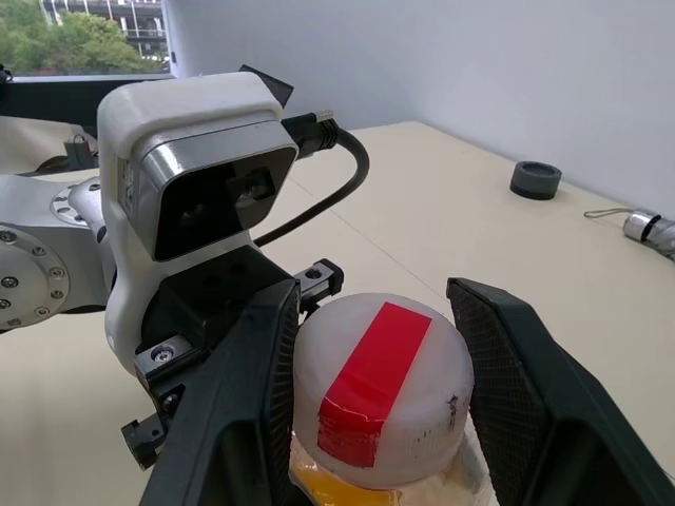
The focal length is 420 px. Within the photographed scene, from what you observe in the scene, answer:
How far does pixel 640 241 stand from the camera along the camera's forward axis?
1.672ft

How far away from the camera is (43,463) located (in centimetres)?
25.4

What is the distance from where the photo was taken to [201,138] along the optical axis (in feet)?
0.335

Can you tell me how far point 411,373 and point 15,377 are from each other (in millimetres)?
344

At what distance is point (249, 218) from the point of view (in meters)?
0.145

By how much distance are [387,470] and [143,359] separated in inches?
3.39

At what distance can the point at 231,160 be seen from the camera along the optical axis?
102 millimetres

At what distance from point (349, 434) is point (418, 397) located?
1.4cm

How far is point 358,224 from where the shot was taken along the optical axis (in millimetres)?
520

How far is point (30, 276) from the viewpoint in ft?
0.592

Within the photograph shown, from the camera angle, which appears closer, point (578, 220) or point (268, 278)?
point (268, 278)

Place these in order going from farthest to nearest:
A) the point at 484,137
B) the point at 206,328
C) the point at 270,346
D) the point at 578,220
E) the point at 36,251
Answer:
the point at 484,137, the point at 578,220, the point at 36,251, the point at 206,328, the point at 270,346

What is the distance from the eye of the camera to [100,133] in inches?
4.11

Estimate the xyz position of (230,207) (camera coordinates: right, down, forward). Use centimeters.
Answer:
(-3.1, -1.4, 12.6)

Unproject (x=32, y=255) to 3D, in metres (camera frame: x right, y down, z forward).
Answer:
(-0.130, 0.001, 0.178)

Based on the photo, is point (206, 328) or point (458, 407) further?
point (206, 328)

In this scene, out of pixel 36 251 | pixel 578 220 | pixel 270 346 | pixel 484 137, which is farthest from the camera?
pixel 484 137

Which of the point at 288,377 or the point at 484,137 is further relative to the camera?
the point at 484,137

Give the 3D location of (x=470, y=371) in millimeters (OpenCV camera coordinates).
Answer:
(28, 24, 84)

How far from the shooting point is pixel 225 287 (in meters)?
0.143

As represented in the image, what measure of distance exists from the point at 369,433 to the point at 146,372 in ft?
0.266

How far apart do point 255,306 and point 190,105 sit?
0.056m
